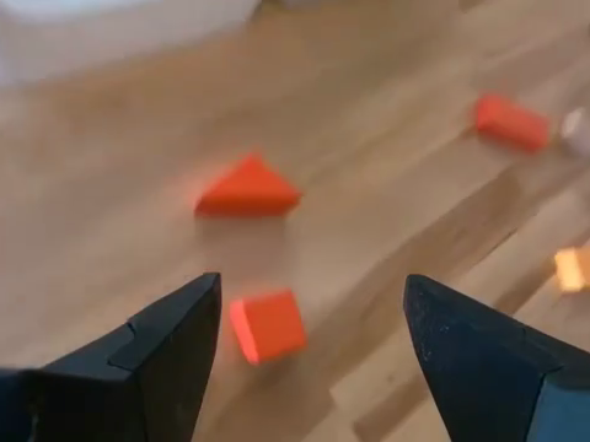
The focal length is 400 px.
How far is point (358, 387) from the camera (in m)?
0.233
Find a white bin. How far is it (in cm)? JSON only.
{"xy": [20, 41], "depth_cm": 18.5}
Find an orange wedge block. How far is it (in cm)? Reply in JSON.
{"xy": [511, 124], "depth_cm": 31.2}
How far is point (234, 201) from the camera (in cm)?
21.6
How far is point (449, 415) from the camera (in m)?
0.085
